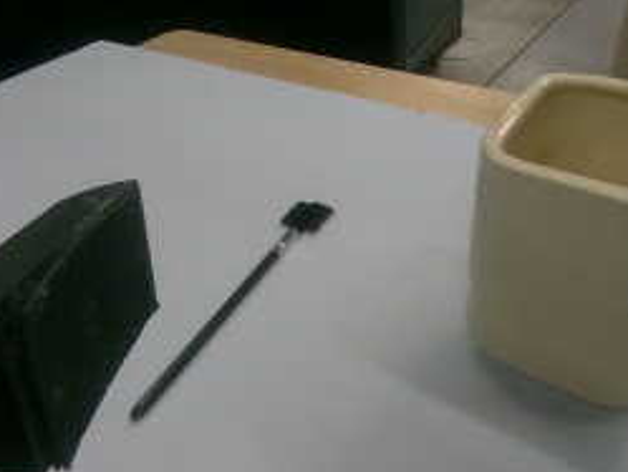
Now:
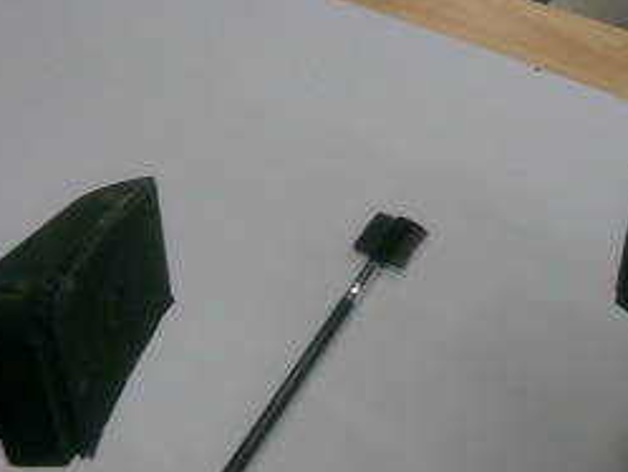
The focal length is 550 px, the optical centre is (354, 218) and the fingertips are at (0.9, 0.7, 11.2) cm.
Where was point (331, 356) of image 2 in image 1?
[263, 286]
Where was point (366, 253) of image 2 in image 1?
[288, 224]
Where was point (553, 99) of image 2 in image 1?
[430, 129]
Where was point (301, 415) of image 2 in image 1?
[237, 321]
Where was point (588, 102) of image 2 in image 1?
[455, 128]
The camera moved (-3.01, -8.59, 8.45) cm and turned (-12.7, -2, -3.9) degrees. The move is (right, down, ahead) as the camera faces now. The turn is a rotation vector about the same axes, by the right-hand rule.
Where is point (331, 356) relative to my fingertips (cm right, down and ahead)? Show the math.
Same point in image 1: (263, 286)
Lens distortion: small
With the camera's turn undone = (263, 286) rotated by (12.7, 2, 3.9) degrees = (283, 158)
Parallax in y = 158 - 356 = -198 px
Pixels from centre = 158 - 218 = -60 px
Depth = (focal length · move down - pixels from centre · move ahead) / parallax = (550 · (-8.59) - (-60) · 8.45) / (-198) = (-4724.5 - (-507)) / (-198) = -4217.5 / (-198) = 21.3 cm
Right of the camera = (x - centre x) · depth / focal length = (331 - 354) · 21.3 / 550 = -0.9 cm
Down from the camera = (y - centre y) · depth / focal length = (356 - 218) · 21.3 / 550 = 5.3 cm
From the fingertips = (right, down, depth) - fingertips = (-0.9, 5.3, 21.3) - (0.9, 0.7, 11.2) = (-1.8, 4.6, 10.1) cm
Between the fingers? no
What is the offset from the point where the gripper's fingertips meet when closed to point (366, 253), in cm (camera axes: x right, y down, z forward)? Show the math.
Same point in image 1: (288, 224)
Lens distortion: small
With the camera's turn undone = (288, 224) rotated by (12.7, 2, 3.9) degrees = (310, 97)
Parallax in y = 97 - 253 = -156 px
Pixels from centre = 97 - 218 = -121 px
Depth = (focal length · move down - pixels from centre · move ahead) / parallax = (550 · (-8.59) - (-121) · 8.45) / (-156) = (-4724.5 - (-1022.45)) / (-156) = -3702.05 / (-156) = 23.7 cm
Right of the camera = (x - centre x) · depth / focal length = (366 - 354) · 23.7 / 550 = 0.5 cm
Down from the camera = (y - centre y) · depth / focal length = (253 - 218) · 23.7 / 550 = 1.5 cm
From the fingertips = (right, down, depth) - fingertips = (0.5, 1.5, 23.7) - (0.9, 0.7, 11.2) = (-0.4, 0.8, 12.5) cm
Between the fingers? no
